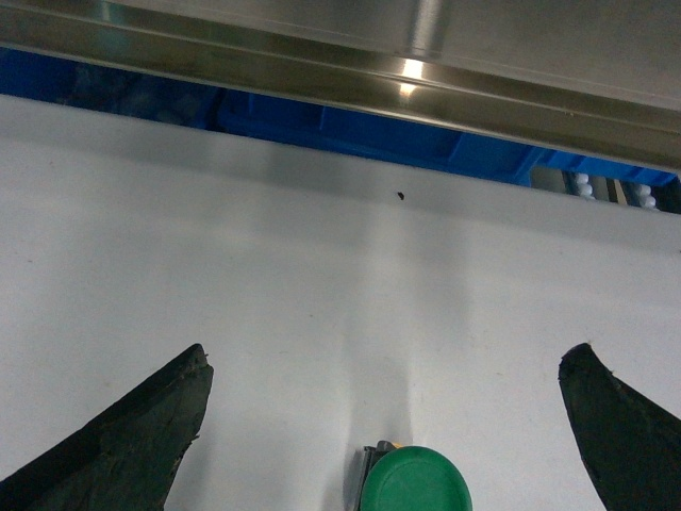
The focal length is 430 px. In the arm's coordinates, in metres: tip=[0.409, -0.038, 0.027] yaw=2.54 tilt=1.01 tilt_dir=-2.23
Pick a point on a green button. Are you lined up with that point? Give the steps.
Green button: at (415, 480)
Going straight down, the gripper lands at: (339, 424)
Gap right in the image ≈ 0.020 m
Gap up in the image ≈ -0.025 m
Image right, in the arm's axes = (cos(yaw), sin(yaw)) = (cos(2.54), sin(2.54)) = (-0.824, 0.566)
Image up, in the arm's axes = (-sin(yaw), cos(yaw)) = (-0.566, -0.824)
Move = gap right * image right + gap up * image up = 0.020 * (-0.824, 0.566) + (-0.025) * (-0.566, -0.824) = (-0.002, 0.032) m
New position = tip + move = (0.409, -0.038) + (-0.002, 0.032) = (0.407, -0.006) m
Distance to move = sqrt((-0.002)^2 + 0.032^2) = 0.032 m
Lined up (within 0.02 m)? 0.032 >= 0.02, so no
